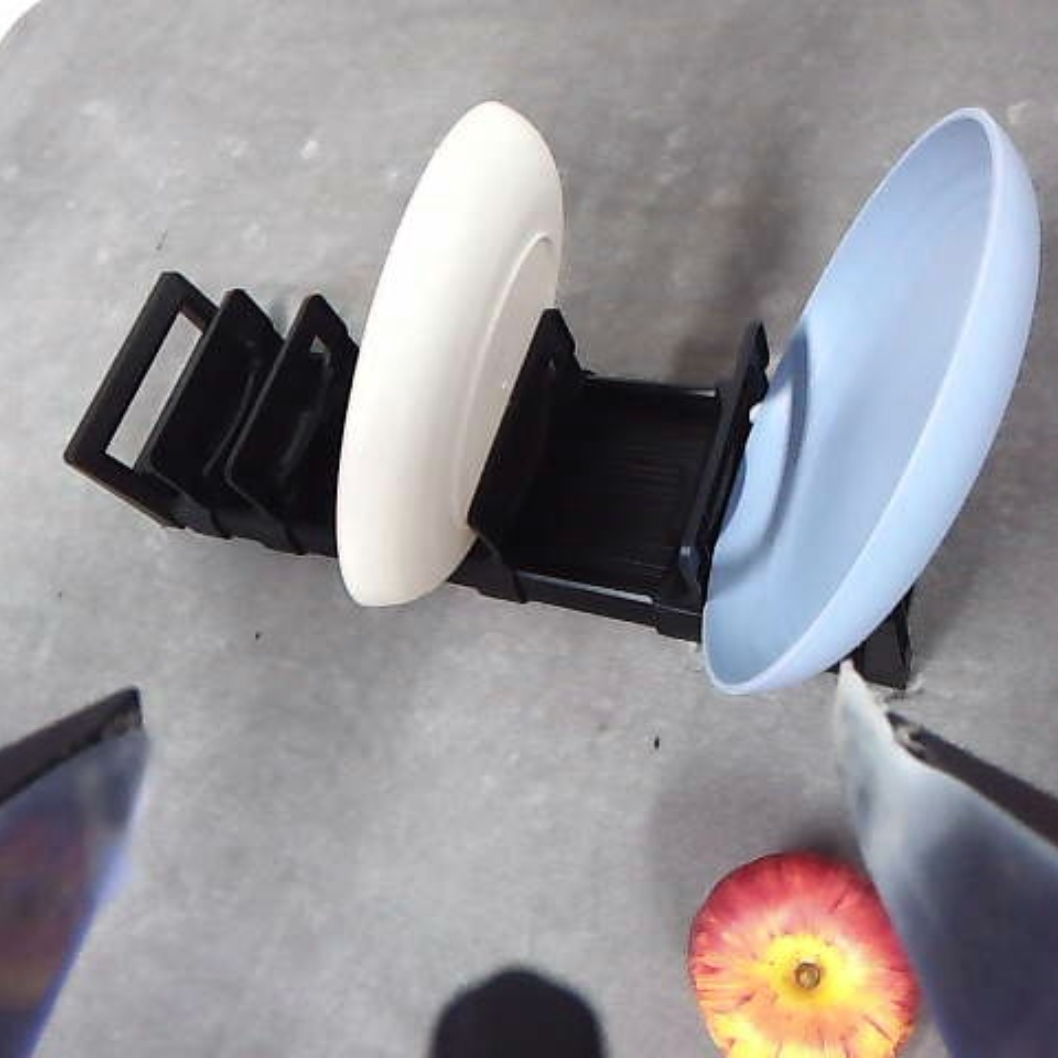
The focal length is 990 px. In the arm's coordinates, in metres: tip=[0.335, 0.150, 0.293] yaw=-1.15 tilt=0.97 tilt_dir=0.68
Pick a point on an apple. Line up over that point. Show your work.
Apple: at (805, 959)
Spot straight below the gripper: (737, 956)
Offset right in the image: about 0.019 m
Offset up in the image: about -0.001 m
Image right, in the arm's axes = (cos(yaw), sin(yaw)) = (cos(-1.15), sin(-1.15)) = (0.408, -0.913)
Image up, in the arm's axes = (-sin(yaw), cos(yaw)) = (0.913, 0.408)
Move = offset right * image right + offset up * image up = 0.019 * (0.408, -0.913) + (-0.001) * (0.913, 0.408) = (0.007, -0.018) m
Goal = tip + move = (0.335, 0.150) + (0.007, -0.018) = (0.342, 0.132) m
Length of the move = sqrt(0.007^2 + (-0.018)^2) = 0.019 m
Lined up already (within 0.02 m)? 0.019 < 0.02, so yes
